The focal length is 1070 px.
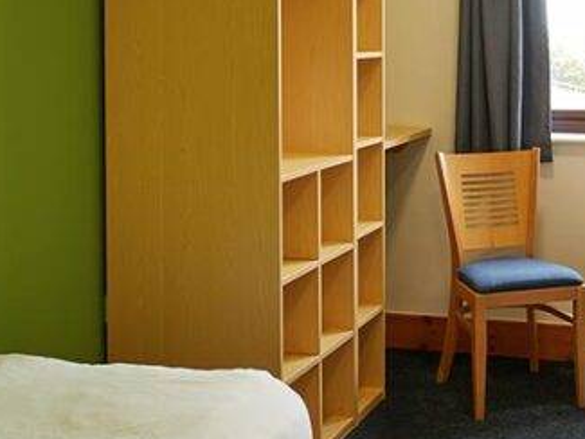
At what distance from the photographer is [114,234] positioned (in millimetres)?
3387

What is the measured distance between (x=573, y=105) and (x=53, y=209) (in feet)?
7.44

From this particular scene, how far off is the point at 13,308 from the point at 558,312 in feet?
6.84

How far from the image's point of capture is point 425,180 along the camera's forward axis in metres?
4.60

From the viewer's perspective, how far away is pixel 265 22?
122 inches

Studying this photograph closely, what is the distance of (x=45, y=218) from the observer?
318 centimetres

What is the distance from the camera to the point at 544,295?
3.87 meters

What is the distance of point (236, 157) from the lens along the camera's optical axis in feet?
10.5

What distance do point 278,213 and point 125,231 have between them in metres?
0.51

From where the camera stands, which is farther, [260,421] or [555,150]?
[555,150]

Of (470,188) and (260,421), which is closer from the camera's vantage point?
(260,421)

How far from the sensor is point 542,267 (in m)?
3.95

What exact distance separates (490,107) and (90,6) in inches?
69.4

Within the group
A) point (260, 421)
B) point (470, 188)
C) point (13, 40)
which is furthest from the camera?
point (470, 188)

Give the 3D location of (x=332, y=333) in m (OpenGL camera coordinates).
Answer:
(0.15, -0.39, -3.78)

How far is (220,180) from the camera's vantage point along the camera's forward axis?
3.22 m

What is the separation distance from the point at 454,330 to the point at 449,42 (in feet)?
3.99

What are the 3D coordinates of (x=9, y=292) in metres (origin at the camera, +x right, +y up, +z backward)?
(-0.74, -0.19, -3.08)

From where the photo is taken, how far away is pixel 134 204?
11.0ft

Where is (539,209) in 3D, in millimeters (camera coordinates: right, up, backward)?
(1037, 37, -4430)

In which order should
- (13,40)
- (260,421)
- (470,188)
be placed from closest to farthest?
(260,421) → (13,40) → (470,188)

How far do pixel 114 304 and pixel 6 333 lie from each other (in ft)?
1.33
